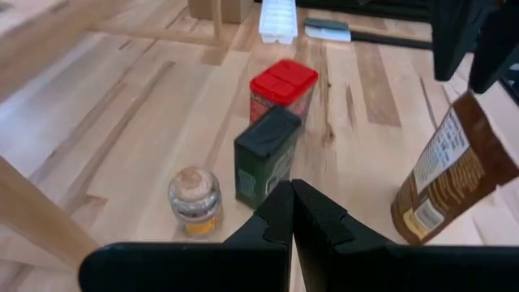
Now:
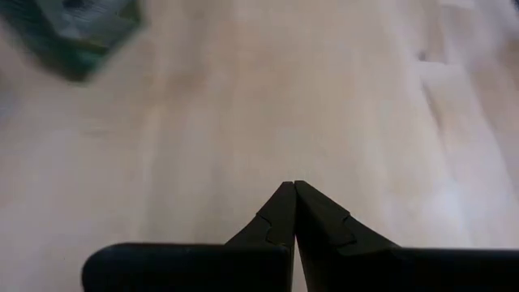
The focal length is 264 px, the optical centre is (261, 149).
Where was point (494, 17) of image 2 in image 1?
out of view
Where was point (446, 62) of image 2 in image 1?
[496, 202]
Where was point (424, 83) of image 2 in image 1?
[477, 219]
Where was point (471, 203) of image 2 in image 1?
out of view
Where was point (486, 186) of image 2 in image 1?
out of view
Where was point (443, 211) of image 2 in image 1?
out of view
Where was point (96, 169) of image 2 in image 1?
hidden
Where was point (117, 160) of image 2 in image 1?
hidden
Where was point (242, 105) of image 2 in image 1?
hidden
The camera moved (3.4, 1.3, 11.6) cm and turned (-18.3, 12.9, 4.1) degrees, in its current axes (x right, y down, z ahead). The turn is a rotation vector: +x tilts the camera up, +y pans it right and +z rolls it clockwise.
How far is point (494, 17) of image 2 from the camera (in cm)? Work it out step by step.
Match in image 1: out of view, so can't triangulate
Depth by eye ~ 24.4 cm
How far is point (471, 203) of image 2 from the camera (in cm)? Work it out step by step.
Match in image 1: out of view, so can't triangulate
Depth by eye ~ 15.3 cm
